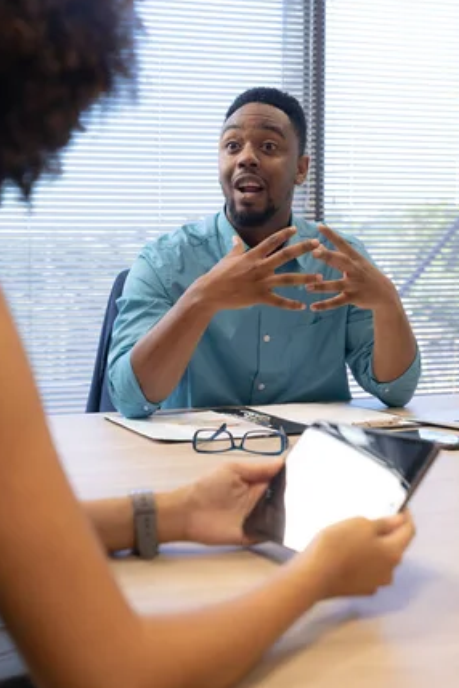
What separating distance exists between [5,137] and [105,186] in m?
2.66

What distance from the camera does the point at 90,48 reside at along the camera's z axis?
2.40 ft

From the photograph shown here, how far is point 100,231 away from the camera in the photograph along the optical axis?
3345 mm

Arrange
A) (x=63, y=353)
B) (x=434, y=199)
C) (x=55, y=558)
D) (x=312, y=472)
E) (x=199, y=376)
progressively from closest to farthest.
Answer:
1. (x=55, y=558)
2. (x=312, y=472)
3. (x=199, y=376)
4. (x=63, y=353)
5. (x=434, y=199)

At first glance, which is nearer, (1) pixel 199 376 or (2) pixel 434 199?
(1) pixel 199 376

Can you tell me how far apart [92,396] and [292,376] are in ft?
1.65

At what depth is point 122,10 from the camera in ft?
2.47

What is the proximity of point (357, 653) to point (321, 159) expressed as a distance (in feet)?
10.0

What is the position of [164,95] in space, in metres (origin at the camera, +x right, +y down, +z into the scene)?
(-0.23, -0.88, 3.40)

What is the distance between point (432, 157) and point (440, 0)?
2.06 feet

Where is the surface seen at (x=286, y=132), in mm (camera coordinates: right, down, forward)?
(147, -547, 2480)

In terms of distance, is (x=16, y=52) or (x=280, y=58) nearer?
(x=16, y=52)

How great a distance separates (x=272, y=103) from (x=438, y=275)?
5.53ft

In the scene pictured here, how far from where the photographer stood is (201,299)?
78.1 inches

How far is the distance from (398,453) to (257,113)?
167 cm

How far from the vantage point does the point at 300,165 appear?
8.51 feet

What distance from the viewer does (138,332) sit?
220 cm

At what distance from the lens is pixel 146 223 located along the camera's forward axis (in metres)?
3.41

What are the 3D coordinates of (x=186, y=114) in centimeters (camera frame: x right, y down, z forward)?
(-15, -83, 345)

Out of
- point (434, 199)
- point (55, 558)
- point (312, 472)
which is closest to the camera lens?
point (55, 558)

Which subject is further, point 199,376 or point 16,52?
point 199,376

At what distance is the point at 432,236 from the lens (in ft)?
13.0

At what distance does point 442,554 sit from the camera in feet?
3.58
